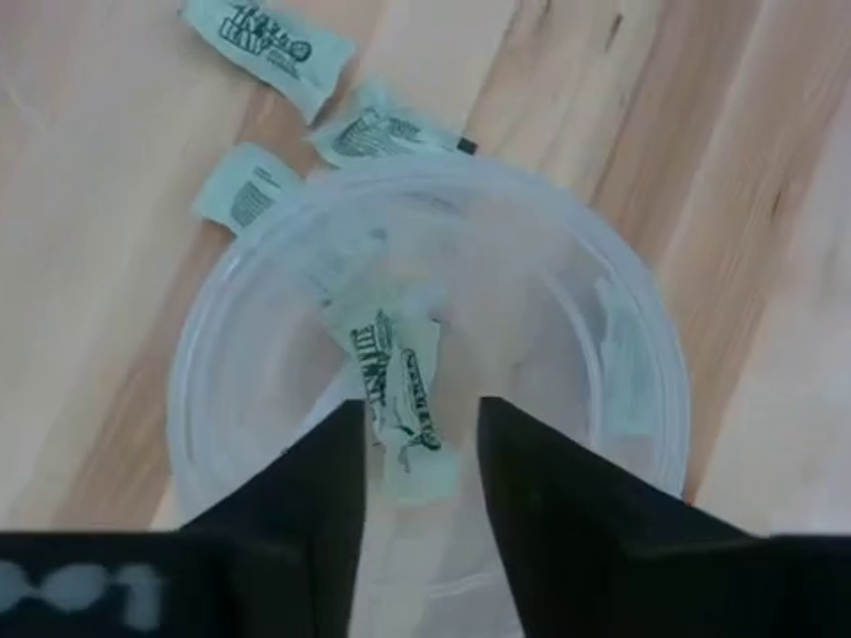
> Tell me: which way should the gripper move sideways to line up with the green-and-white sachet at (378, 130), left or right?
left
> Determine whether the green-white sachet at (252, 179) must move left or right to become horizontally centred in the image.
right
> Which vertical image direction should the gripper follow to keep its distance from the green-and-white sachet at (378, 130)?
down
